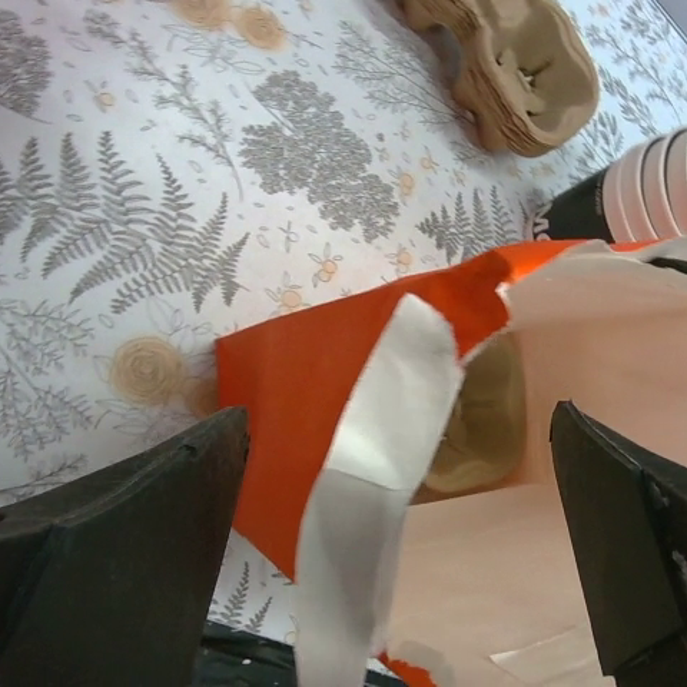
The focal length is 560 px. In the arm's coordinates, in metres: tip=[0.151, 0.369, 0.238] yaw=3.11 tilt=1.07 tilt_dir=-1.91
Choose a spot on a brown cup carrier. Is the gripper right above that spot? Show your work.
Brown cup carrier: pixel (551, 93)
Going straight down, the gripper lands at: (398, 422)
Offset right in the image ≈ 0.239 m
Offset up in the image ≈ 0.262 m
Image right, in the arm's axes = (cos(yaw), sin(yaw)) = (cos(3.11), sin(3.11)) = (-1.000, 0.032)
Image up, in the arm's axes = (-sin(yaw), cos(yaw)) = (-0.032, -1.000)
Move = offset right × image right + offset up × image up = 0.239 × (-1.000, 0.032) + 0.262 × (-0.032, -1.000) = (-0.247, -0.254) m
New position = tip + move = (0.151, 0.369) + (-0.247, -0.254) = (-0.096, 0.115) m
Distance to move = √((-0.247)² + (-0.254)²) = 0.354 m
Lined up (within 0.02 m)? 0.354 ≥ 0.02, so no
